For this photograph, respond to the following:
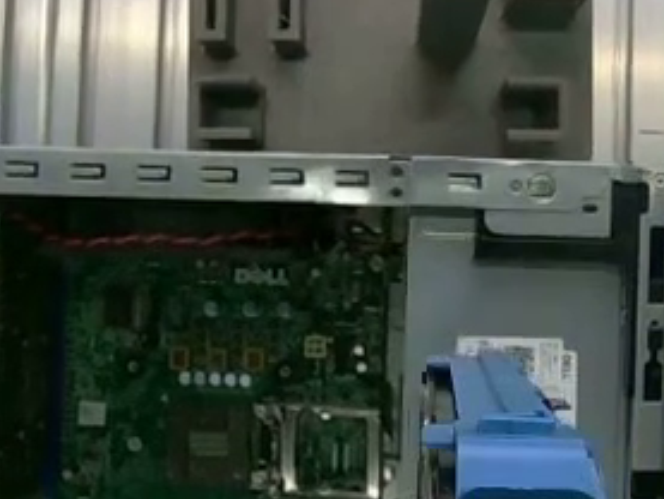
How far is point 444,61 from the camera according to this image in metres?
0.48

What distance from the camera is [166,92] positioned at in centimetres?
50.3

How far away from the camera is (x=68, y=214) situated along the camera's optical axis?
34.5 centimetres

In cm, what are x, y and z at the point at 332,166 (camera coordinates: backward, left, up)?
(-32.2, -0.1, 2.8)

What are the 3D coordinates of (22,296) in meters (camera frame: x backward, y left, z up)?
(-0.440, 0.136, -0.021)

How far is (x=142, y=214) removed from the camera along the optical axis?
0.34 metres

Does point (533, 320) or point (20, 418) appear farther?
point (20, 418)

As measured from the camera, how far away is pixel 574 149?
1.574ft

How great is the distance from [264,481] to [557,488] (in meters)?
0.37

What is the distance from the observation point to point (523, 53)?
0.48 m

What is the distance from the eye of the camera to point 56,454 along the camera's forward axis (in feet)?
1.58

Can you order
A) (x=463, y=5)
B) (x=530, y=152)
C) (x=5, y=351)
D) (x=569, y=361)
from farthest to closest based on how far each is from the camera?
(x=530, y=152) → (x=5, y=351) → (x=463, y=5) → (x=569, y=361)

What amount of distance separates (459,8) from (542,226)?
0.12m

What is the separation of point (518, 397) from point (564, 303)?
17.8 centimetres

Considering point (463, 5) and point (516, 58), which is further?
point (516, 58)

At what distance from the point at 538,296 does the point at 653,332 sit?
4.2cm

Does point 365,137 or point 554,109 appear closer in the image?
point 554,109

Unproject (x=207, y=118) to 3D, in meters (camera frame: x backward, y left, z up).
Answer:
(-0.466, 0.059, 0.063)

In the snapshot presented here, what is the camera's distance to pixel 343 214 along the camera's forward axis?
40.8 cm

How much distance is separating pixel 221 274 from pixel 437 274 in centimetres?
17.4

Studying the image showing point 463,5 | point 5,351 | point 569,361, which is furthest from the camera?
point 5,351

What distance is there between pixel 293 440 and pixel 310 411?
16 mm

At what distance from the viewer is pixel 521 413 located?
147mm
